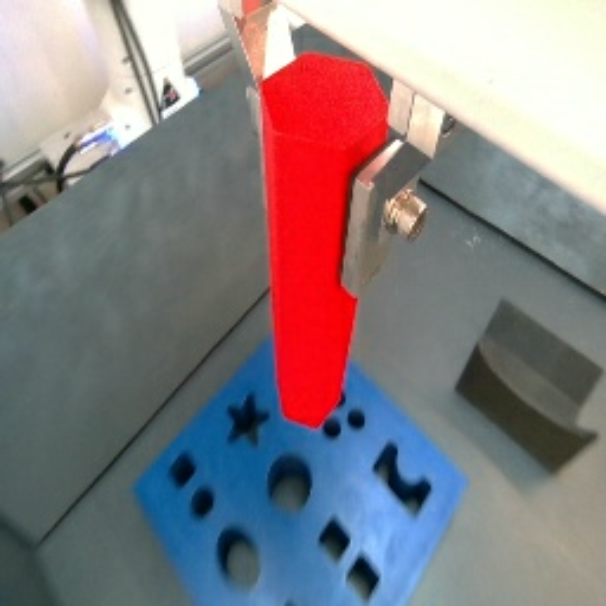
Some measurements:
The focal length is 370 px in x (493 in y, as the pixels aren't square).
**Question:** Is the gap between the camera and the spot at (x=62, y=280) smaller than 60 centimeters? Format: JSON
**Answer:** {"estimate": true}

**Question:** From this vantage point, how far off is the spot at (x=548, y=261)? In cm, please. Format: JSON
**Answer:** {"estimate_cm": 52.9}

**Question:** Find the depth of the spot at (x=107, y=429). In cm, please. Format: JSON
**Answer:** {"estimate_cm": 40.6}

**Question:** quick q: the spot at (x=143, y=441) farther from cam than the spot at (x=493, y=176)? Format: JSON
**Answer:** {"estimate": false}

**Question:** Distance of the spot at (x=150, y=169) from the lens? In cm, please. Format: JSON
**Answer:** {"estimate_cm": 43.1}

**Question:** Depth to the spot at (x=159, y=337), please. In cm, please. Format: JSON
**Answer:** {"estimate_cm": 43.6}

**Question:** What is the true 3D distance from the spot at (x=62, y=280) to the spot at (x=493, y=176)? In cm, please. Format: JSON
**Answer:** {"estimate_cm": 58.6}

